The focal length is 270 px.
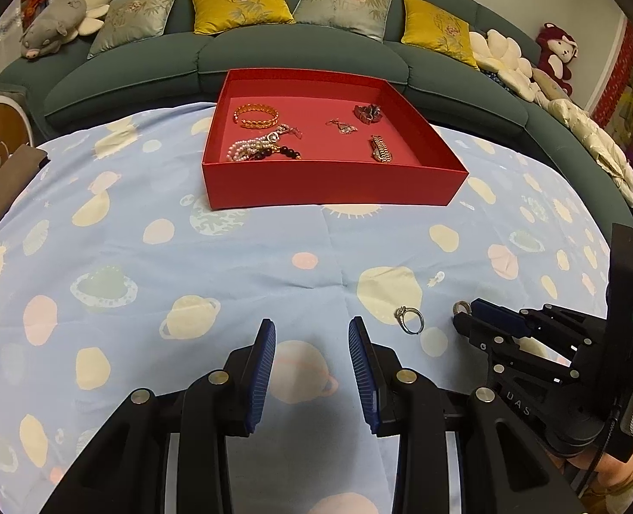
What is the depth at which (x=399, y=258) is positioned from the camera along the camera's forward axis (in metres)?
0.21

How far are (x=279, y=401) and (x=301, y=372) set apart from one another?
0.02 m

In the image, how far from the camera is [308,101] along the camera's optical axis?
34.9 cm

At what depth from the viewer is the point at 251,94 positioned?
1.093ft

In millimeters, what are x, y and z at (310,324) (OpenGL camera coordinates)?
(-4, -45, -172)

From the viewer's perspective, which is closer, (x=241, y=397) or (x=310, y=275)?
(x=241, y=397)

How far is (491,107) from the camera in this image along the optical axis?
2.609 ft

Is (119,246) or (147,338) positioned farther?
(119,246)

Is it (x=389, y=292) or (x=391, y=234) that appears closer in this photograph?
(x=389, y=292)

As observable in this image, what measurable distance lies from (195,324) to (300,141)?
22.4 cm

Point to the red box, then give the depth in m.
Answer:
[333,184], 0.213 m

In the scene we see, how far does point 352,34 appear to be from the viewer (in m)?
0.78

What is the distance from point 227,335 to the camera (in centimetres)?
15.9

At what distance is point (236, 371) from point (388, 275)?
0.478ft

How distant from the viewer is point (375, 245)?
0.708 ft

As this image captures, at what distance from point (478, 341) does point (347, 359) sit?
94 mm

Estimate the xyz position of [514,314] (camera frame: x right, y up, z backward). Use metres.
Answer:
(0.150, -0.043, -0.158)

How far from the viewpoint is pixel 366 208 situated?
0.779 ft
